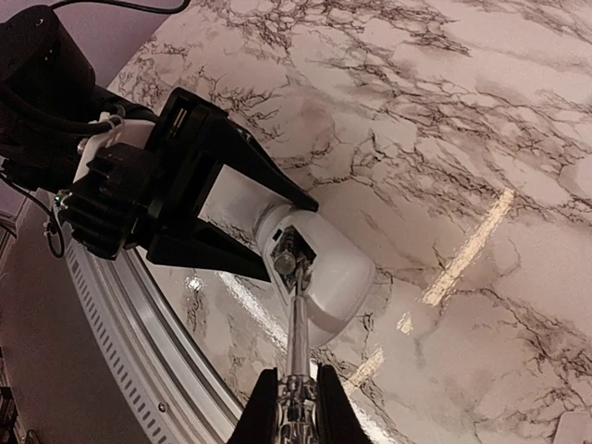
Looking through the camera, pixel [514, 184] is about 205 mm away.
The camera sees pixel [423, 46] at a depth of 272 mm.
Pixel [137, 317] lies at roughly 316 mm from the camera.
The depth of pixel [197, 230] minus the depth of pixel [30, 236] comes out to -302 mm.
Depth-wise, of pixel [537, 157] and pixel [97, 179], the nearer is pixel [97, 179].
